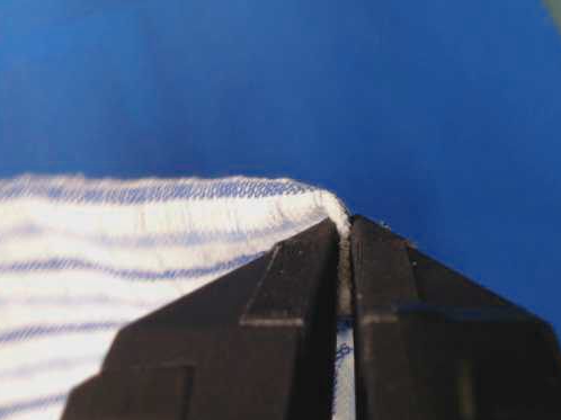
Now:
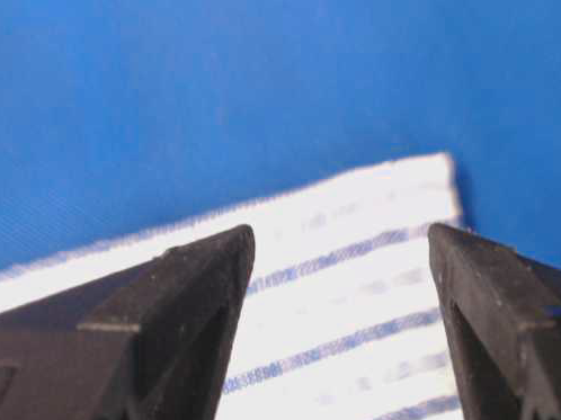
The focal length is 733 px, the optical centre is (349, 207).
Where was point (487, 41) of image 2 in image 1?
[398, 34]
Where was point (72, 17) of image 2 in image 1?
[110, 39]
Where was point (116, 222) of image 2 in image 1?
[149, 166]
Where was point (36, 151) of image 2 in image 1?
[91, 125]
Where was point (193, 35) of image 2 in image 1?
[193, 45]
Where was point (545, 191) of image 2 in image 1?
[446, 127]
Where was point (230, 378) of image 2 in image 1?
[234, 260]
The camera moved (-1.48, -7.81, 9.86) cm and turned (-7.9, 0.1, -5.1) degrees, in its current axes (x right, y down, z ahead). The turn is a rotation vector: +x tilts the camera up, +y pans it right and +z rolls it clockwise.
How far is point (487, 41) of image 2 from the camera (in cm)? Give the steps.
Same point in image 1: (398, 34)
Lens distortion: small
Without the rotation = (398, 34) rotated by (7.9, -0.1, 5.1) degrees = (419, -72)
Parallax in y = -72 - 41 = -113 px
Pixels from centre = -72 - 207 = -279 px
Depth = (focal length * move down - pixels from centre * move ahead) / parallax = (733 * (-7.81) - (-279) * 9.86) / (-113) = (-5724.73 - (-2750.94)) / (-113) = -2973.79 / (-113) = 26.3 cm
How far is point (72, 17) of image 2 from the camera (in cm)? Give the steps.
Same point in image 1: (110, 39)
Lens distortion: small
Without the rotation = (110, 39) rotated by (7.9, -0.1, 5.1) degrees = (119, -94)
Parallax in y = -94 - 17 = -111 px
Pixels from centre = -94 - 207 = -301 px
Depth = (focal length * move down - pixels from centre * move ahead) / parallax = (733 * (-7.81) - (-301) * 9.86) / (-111) = (-5724.73 - (-2967.86)) / (-111) = -2756.87 / (-111) = 24.8 cm
